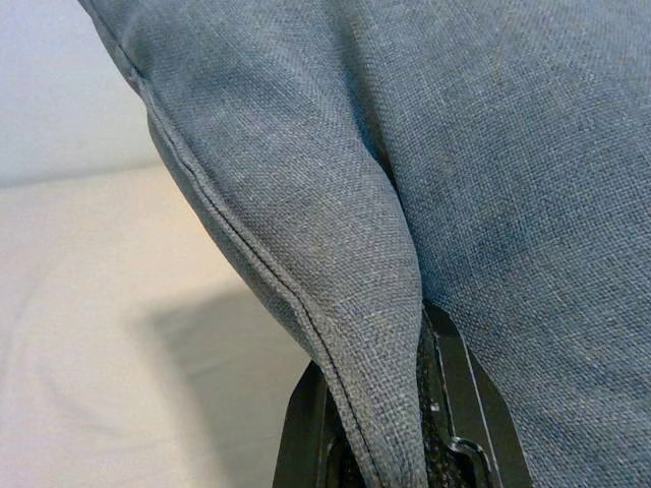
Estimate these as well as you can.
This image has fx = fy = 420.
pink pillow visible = no
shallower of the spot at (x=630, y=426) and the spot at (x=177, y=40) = spot at (x=630, y=426)
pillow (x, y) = (x=335, y=254)
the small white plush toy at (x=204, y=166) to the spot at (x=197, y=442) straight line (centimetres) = no small white plush toy in this image
